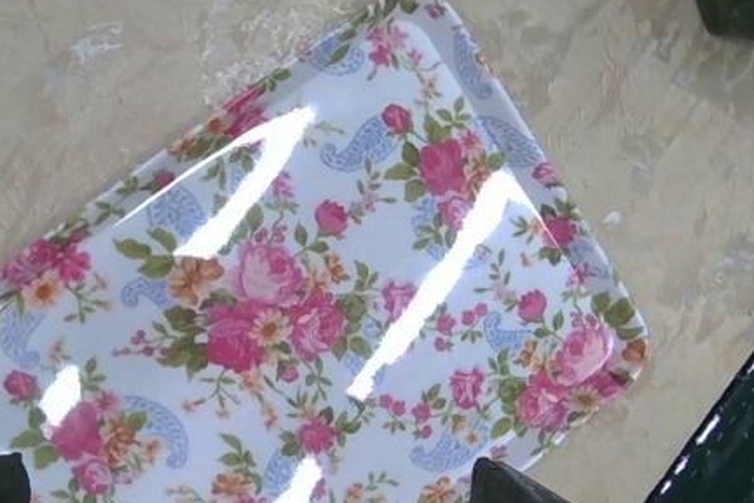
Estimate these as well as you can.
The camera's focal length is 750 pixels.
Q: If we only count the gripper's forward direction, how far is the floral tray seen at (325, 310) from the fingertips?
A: 159 mm.
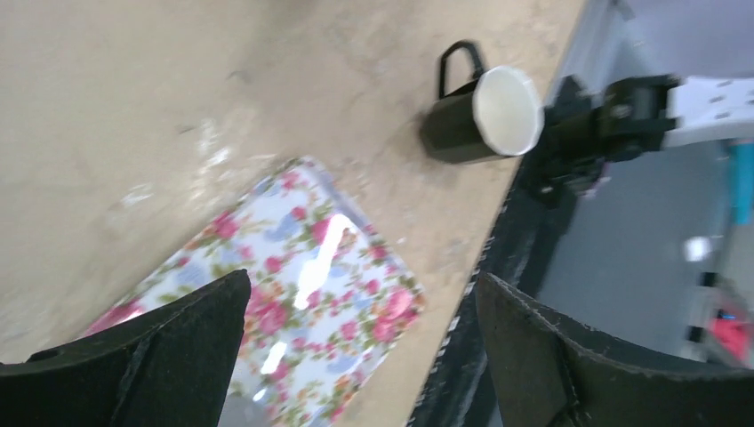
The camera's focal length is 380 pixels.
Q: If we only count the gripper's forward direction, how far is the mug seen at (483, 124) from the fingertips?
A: 205 mm.
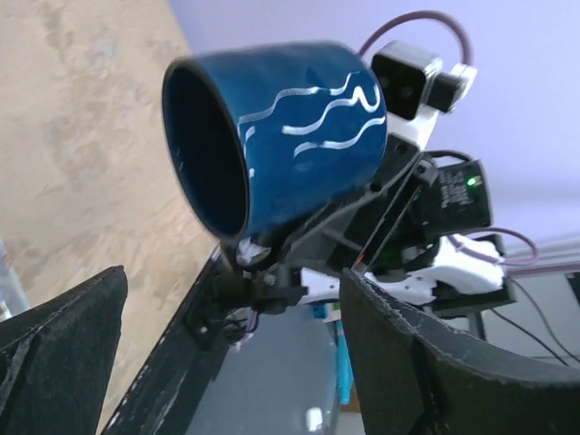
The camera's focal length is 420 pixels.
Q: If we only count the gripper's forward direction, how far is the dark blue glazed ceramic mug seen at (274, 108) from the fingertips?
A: 61 mm.
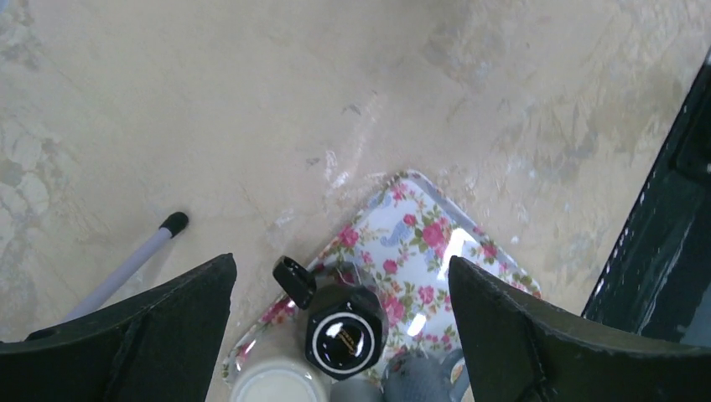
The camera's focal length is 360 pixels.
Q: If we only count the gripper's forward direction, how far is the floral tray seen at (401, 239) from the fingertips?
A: 149 mm.
